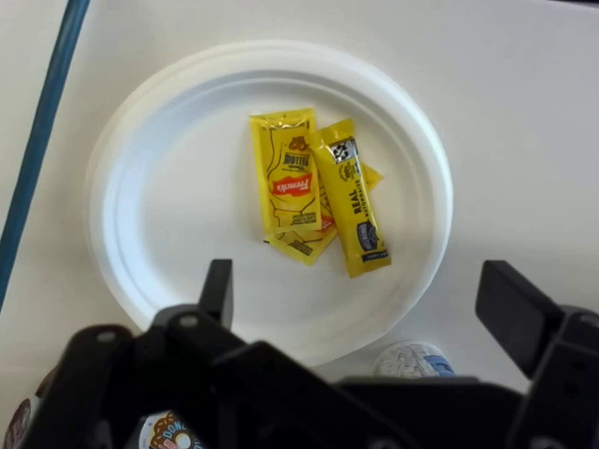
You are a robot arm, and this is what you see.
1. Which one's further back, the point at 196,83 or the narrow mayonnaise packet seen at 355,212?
I think the narrow mayonnaise packet seen at 355,212.
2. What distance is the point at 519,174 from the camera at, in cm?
Close to 29.8 cm.
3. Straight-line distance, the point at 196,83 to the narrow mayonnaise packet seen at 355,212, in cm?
Looks like 12.1 cm.
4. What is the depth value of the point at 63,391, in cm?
It's about 8.6 cm away.
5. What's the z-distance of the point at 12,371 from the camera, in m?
It's about 0.345 m away.
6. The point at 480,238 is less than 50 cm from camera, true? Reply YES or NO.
YES
